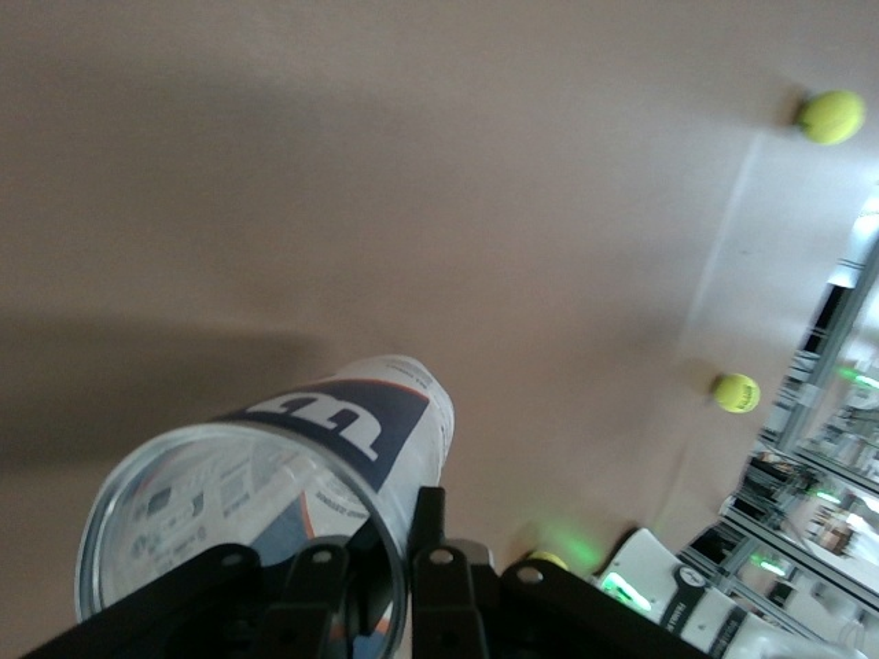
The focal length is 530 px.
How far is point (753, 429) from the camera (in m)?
1.38
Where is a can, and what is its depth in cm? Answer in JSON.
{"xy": [291, 470], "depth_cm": 21.3}
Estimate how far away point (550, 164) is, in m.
0.42
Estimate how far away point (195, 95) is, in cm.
24.1
